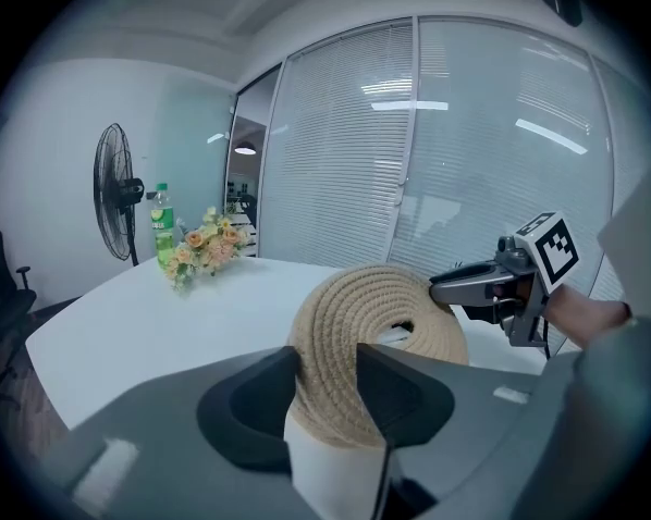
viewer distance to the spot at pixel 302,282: 43.8 cm
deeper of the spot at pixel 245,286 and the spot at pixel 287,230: the spot at pixel 287,230
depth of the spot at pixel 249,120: 165.3 cm
